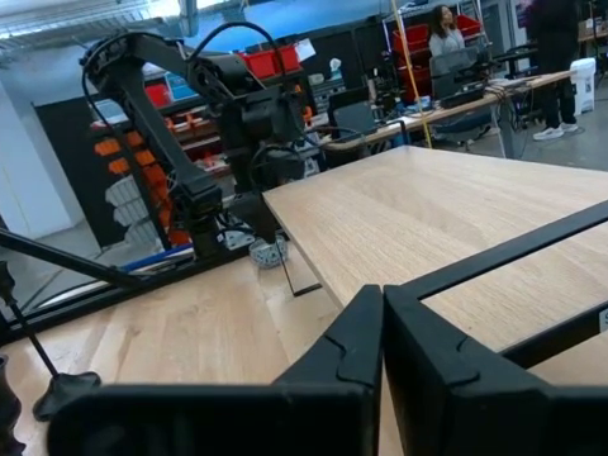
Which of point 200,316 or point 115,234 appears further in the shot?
point 115,234

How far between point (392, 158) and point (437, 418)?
0.435 meters

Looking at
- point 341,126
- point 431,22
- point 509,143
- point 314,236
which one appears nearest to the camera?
point 314,236

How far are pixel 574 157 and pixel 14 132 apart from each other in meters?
5.071

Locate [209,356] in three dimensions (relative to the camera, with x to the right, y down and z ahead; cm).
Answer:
(-10.7, 14.7, 47.7)

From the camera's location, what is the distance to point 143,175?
2752 millimetres

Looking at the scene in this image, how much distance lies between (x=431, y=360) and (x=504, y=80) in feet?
11.776

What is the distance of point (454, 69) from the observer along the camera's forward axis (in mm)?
3098

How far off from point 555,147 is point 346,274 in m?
4.121

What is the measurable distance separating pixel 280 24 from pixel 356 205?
3.690 metres

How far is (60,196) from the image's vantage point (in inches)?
168.83

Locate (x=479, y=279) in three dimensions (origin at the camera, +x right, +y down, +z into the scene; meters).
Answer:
(0.079, 0.023, 0.179)

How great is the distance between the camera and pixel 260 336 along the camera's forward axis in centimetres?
48.3

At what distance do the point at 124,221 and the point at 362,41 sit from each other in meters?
2.452

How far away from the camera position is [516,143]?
312.0 cm

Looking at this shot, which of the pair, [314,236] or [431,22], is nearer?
[314,236]

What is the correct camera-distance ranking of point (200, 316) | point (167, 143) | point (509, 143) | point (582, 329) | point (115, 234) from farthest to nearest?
point (115, 234)
point (509, 143)
point (167, 143)
point (200, 316)
point (582, 329)

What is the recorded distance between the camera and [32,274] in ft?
14.643

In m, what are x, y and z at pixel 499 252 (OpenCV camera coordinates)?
(0.096, 0.012, 0.193)

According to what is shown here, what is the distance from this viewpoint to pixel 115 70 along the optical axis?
70.0cm

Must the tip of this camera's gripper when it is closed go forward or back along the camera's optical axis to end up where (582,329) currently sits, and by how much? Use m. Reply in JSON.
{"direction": "forward", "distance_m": 0.028}

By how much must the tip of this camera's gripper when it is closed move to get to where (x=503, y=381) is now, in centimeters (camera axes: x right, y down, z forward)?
(0.9, 0.3, -5.2)

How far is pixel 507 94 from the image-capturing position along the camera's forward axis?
9.163 ft

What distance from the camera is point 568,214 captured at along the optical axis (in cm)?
21.1

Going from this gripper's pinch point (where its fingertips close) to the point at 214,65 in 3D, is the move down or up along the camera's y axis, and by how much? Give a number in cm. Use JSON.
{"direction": "up", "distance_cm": 23.8}

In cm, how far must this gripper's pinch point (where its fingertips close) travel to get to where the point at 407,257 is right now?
12.1
